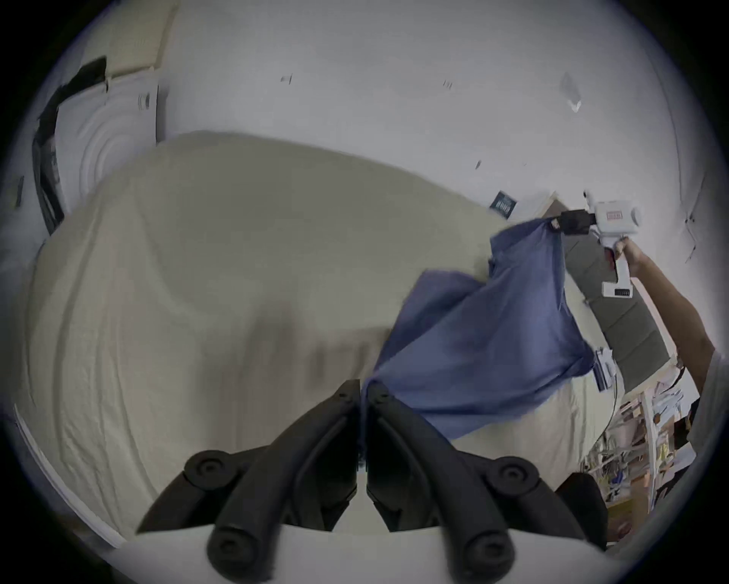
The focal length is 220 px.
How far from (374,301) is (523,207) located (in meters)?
1.365

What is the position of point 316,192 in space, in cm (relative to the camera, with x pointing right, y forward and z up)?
(-11.1, 44.8, 22.7)

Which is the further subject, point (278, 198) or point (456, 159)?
point (456, 159)

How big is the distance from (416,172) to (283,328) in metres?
0.983

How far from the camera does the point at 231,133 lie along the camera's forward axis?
66.3 cm

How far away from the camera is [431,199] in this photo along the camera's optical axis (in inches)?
27.96

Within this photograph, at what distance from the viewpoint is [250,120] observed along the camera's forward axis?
2.123 ft

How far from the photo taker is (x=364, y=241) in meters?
0.378

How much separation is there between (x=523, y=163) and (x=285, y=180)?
1225 millimetres

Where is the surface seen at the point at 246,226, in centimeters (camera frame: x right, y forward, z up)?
(-19.2, 30.5, 10.7)

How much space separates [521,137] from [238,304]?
4.465 feet

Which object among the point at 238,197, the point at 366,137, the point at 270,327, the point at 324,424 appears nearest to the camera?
the point at 324,424

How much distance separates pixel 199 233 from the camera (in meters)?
0.265

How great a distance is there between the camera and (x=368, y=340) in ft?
0.828

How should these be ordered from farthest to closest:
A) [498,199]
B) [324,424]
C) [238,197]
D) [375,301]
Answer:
[498,199] > [238,197] > [375,301] > [324,424]

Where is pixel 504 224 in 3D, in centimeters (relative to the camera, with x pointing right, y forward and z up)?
(72.8, 93.5, 35.9)

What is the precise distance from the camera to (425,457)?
5.2 centimetres

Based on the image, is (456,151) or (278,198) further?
(456,151)

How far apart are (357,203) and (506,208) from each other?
1.108m

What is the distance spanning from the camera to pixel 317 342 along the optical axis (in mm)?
231

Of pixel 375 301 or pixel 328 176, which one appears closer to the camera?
pixel 375 301

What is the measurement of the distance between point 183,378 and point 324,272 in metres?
0.225

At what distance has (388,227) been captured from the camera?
1.445ft
